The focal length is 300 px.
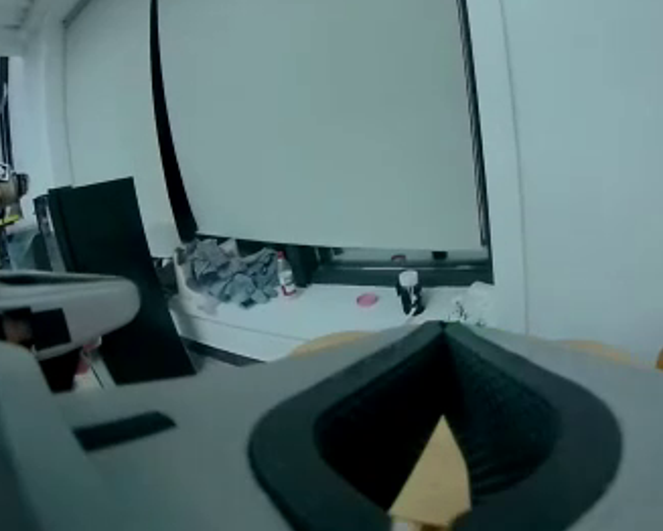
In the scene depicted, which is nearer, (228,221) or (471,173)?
(471,173)

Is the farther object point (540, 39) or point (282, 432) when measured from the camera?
point (540, 39)

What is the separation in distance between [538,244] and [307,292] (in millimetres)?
1068

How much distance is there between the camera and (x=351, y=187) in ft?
3.789

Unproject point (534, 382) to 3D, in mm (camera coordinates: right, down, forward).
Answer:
(48, 33, 67)

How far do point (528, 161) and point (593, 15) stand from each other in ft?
1.464

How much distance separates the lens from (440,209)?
988 millimetres

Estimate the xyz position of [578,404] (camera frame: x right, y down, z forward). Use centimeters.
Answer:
(5.1, 3.6, 5.4)

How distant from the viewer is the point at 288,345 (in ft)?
4.683

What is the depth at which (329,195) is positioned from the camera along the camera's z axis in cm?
123.2

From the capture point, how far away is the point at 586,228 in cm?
64.4

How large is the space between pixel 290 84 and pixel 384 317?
3.227 ft

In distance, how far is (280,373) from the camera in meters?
0.089

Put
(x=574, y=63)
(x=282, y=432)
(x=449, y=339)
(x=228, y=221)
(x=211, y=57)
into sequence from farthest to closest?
1. (x=228, y=221)
2. (x=211, y=57)
3. (x=574, y=63)
4. (x=449, y=339)
5. (x=282, y=432)

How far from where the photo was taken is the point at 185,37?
1.365 meters

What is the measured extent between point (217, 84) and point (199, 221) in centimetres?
81.1

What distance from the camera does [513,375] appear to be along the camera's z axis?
0.236 feet

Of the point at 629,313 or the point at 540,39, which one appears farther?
the point at 629,313

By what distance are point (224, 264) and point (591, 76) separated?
1.642 metres

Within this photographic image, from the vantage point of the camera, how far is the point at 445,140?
877 mm

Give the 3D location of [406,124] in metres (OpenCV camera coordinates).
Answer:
(0.232, -0.466, 0.928)

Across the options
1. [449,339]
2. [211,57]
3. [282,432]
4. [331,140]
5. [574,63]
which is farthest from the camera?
[211,57]

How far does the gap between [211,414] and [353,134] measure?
110.6 cm
